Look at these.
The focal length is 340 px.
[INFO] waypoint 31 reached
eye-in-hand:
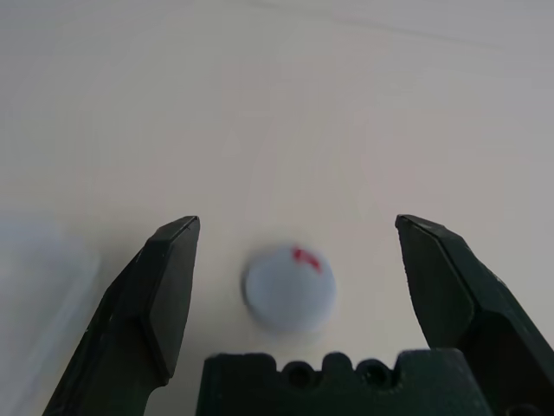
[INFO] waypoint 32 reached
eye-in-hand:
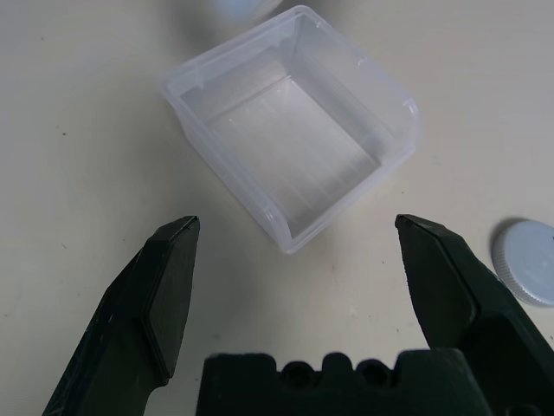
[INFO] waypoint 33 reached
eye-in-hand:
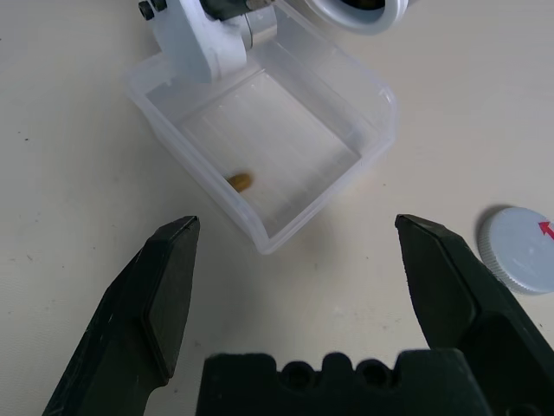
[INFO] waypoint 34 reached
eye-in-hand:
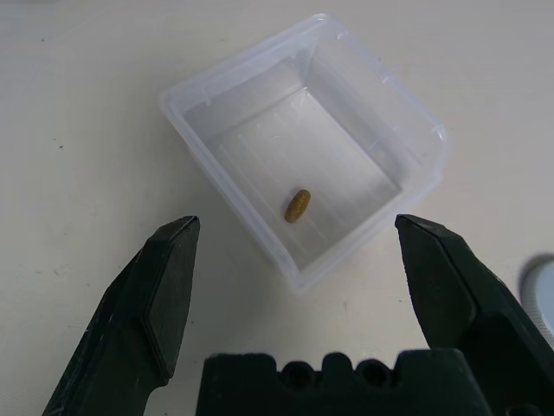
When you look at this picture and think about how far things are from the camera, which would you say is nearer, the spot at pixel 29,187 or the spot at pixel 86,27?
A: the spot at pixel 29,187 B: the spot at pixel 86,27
A
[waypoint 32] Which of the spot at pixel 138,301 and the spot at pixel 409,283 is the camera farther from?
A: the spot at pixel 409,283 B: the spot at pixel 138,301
A
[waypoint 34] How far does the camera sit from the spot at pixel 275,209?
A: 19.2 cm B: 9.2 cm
A
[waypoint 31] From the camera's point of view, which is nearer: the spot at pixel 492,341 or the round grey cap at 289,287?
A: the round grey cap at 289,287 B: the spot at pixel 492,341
B
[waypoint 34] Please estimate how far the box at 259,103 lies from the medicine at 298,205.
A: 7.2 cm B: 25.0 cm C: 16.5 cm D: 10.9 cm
A
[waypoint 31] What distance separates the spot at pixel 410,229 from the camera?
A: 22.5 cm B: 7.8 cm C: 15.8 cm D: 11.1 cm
D
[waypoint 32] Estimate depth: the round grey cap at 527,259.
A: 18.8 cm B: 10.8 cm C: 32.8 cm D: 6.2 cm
A
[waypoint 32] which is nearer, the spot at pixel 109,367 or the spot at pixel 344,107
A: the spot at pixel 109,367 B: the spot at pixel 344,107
A
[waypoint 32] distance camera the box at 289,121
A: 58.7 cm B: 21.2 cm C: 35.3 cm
B
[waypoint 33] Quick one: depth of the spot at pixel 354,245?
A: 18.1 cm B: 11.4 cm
A
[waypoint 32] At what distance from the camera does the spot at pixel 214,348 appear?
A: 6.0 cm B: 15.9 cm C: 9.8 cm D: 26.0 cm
B
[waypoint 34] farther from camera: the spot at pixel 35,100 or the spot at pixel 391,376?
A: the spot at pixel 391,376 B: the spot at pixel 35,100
B
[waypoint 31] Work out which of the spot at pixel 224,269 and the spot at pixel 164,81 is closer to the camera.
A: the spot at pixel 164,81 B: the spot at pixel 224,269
B
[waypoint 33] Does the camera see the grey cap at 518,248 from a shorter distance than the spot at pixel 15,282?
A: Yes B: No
B
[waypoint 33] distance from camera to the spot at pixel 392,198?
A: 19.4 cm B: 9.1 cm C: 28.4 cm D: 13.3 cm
A
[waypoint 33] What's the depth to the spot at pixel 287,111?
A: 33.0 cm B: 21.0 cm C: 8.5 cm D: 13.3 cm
B
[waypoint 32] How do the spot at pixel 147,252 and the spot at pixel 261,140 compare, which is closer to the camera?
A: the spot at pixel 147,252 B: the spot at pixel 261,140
A
